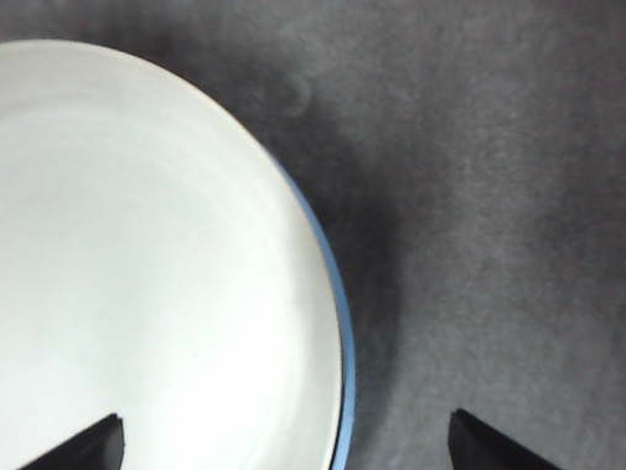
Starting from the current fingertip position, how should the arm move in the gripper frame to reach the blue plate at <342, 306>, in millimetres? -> 16 millimeters to the right, 9 millimeters up and 50 millimeters forward.
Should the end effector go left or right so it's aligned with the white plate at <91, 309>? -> Going by the photo, left.
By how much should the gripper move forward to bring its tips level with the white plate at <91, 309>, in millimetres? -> I'd say 97 millimeters.
